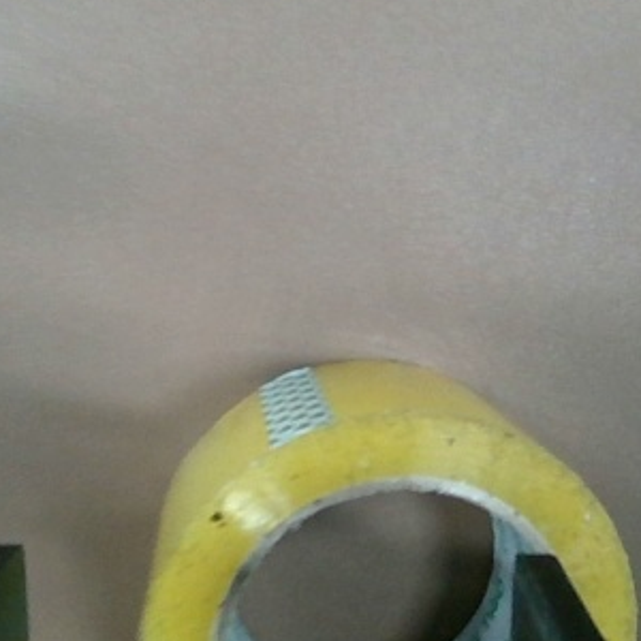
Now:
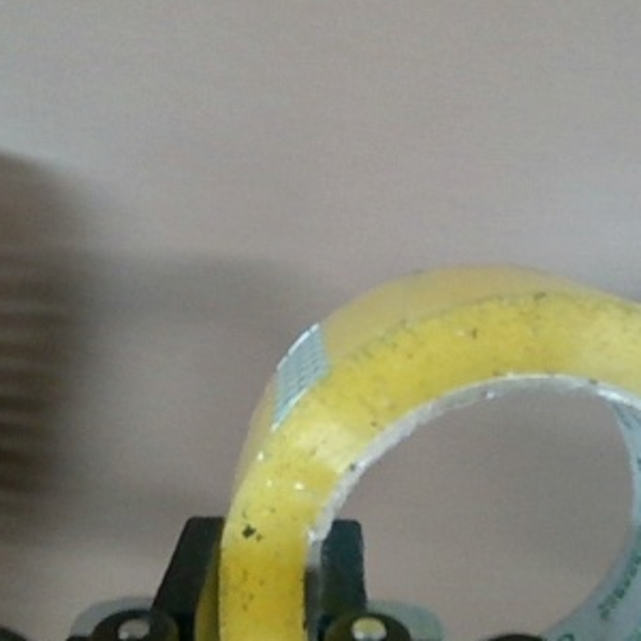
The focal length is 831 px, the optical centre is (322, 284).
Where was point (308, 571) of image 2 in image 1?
moved
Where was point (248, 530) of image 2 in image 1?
moved
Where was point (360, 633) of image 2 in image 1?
on the gripper
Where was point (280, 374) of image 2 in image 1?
moved
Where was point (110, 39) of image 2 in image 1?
out of view
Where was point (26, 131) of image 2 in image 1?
out of view
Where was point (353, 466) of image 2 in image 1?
moved
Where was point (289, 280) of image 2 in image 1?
out of view
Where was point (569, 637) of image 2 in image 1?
moved
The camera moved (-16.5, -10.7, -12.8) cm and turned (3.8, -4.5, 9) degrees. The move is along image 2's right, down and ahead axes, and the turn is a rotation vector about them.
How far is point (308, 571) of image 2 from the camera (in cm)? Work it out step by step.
Match in image 1: it moved, so can't triangulate
Depth by eye ≈ 14.1 cm
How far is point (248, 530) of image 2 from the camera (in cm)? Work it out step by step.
Match in image 1: it moved, so can't triangulate
Depth by eye ≈ 14.1 cm
